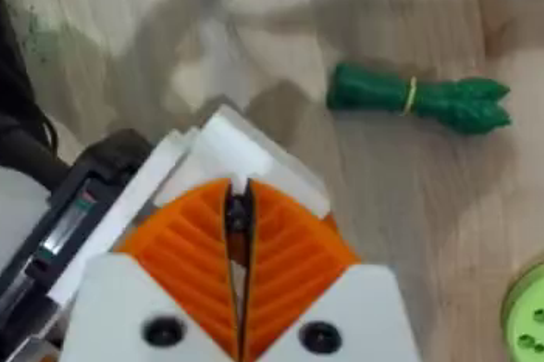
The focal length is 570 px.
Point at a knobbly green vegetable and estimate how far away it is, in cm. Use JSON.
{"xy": [420, 98], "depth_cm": 32.0}
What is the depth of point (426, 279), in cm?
37.5
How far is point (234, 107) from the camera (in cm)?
36.8
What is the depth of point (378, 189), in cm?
36.5
